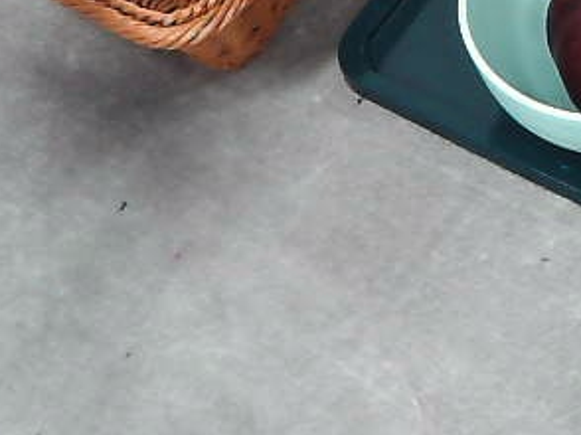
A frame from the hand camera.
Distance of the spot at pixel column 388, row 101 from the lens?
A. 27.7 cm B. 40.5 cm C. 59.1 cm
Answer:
B
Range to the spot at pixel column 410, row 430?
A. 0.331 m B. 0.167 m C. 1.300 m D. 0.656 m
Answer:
A
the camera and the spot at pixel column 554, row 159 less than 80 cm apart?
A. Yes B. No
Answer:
A
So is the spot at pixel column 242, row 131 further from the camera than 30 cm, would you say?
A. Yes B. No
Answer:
A
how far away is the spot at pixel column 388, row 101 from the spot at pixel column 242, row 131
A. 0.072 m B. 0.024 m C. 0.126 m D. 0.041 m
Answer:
A
